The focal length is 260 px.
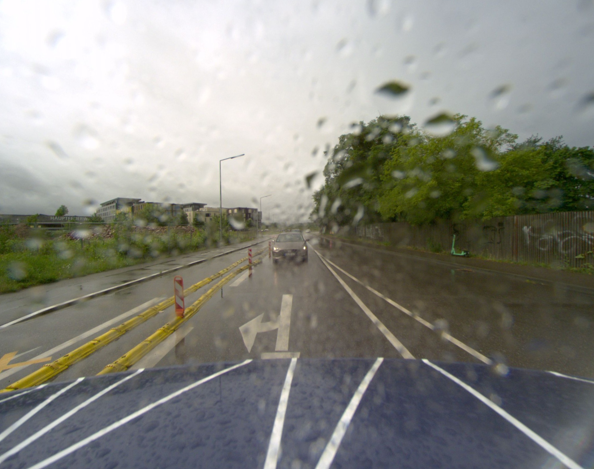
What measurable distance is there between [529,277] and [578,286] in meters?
1.42

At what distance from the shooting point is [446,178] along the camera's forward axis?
15941 mm

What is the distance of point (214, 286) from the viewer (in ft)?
25.6

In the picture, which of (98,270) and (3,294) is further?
(98,270)

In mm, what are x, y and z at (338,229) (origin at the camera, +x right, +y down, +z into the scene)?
(8021, -942, 49158)

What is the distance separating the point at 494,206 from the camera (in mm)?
12067

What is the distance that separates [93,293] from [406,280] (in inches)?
364

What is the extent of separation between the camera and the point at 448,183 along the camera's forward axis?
13.9m

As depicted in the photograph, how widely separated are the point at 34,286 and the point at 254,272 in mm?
6784

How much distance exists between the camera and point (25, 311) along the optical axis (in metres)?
5.48

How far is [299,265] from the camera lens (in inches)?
471

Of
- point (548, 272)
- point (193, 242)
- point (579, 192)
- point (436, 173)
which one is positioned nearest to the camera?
point (548, 272)

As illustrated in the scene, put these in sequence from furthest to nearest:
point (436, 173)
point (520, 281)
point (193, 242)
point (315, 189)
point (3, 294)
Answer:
point (315, 189)
point (193, 242)
point (436, 173)
point (520, 281)
point (3, 294)

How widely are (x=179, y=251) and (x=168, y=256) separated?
5.18ft

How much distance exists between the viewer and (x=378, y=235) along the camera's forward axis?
2547cm

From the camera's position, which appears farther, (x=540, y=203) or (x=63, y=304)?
(x=540, y=203)

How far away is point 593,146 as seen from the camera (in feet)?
144

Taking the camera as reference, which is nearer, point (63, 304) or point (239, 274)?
point (63, 304)

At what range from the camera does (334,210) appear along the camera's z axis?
1302 inches

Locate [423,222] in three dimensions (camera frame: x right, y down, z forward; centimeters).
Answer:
(859, -80, 1748)

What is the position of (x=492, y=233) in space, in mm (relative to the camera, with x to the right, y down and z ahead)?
(9264, -70, 12199)

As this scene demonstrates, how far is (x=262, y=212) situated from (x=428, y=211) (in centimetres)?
3453

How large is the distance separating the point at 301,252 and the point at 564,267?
979cm
